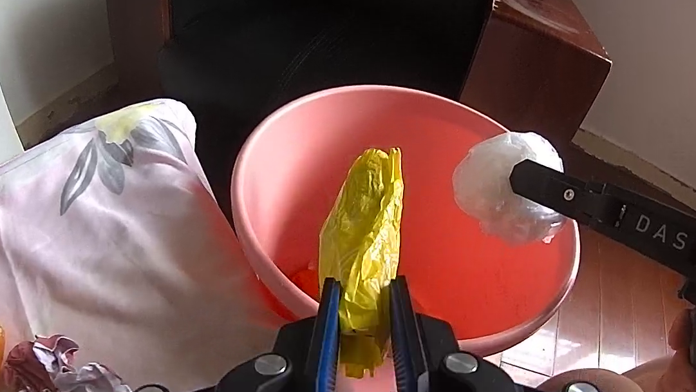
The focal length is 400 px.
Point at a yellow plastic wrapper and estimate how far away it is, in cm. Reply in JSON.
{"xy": [360, 228], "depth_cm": 14.0}
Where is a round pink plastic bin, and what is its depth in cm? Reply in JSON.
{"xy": [313, 155], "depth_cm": 31.6}
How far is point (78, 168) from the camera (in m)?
0.235
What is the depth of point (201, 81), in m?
0.623
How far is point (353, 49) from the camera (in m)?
0.715
